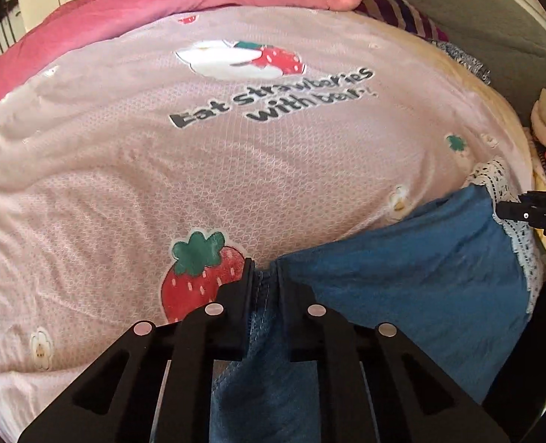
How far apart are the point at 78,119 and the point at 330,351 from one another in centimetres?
29.8

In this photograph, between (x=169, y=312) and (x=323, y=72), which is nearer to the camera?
(x=169, y=312)

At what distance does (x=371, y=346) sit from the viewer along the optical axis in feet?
0.209

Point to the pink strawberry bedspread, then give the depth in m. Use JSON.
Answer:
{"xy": [227, 167], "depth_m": 0.160}

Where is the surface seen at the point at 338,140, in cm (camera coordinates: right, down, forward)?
(5.7, -6.9, 18.3)

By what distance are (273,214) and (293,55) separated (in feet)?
0.784

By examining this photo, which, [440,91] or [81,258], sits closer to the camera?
[81,258]

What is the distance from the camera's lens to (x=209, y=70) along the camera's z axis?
21.3 cm

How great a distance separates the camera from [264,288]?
0.114 metres

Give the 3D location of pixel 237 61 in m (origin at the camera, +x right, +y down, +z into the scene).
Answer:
(-0.041, -0.191, 0.224)

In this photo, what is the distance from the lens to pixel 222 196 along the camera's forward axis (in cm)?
15.0

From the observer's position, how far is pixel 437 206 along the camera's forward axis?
15.3 cm

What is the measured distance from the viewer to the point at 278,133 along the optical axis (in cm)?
17.9

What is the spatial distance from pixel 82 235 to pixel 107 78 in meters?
0.228

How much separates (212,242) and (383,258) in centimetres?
10.4

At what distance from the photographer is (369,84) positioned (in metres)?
0.234

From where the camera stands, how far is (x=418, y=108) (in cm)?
22.6

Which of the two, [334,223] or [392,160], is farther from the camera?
[392,160]
